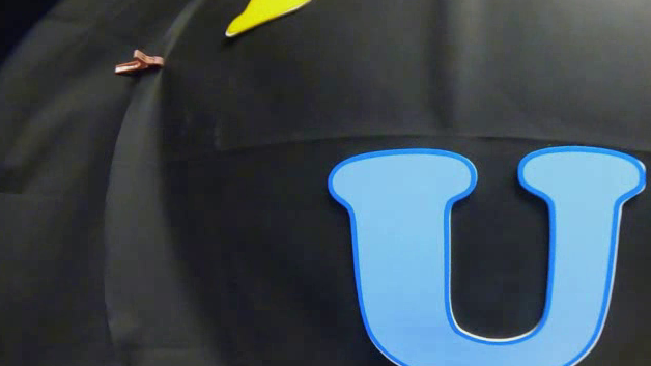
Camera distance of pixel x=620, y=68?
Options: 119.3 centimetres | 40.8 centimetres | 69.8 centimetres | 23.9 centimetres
23.9 centimetres
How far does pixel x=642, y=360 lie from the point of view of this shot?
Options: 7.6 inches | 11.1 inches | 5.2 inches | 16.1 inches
7.6 inches
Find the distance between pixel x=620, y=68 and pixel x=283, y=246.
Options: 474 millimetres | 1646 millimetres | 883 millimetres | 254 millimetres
474 millimetres
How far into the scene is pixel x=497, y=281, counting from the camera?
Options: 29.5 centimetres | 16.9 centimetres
29.5 centimetres
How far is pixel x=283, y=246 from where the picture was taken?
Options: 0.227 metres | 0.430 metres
0.430 metres
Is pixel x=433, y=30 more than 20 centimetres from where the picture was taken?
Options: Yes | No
Yes
